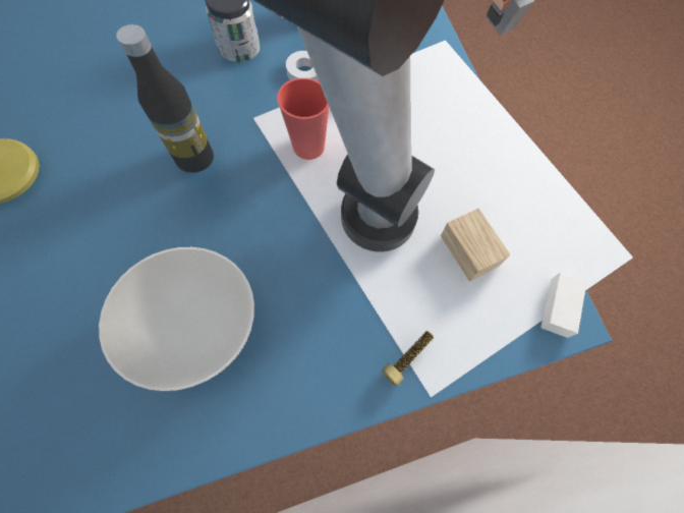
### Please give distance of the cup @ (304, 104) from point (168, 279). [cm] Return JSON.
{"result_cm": 32.8}

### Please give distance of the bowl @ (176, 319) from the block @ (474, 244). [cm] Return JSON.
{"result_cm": 43.1}

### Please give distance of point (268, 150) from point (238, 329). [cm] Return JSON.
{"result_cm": 30.4}

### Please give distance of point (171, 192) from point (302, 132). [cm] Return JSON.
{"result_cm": 22.7}

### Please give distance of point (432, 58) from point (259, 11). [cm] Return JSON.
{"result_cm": 34.5}

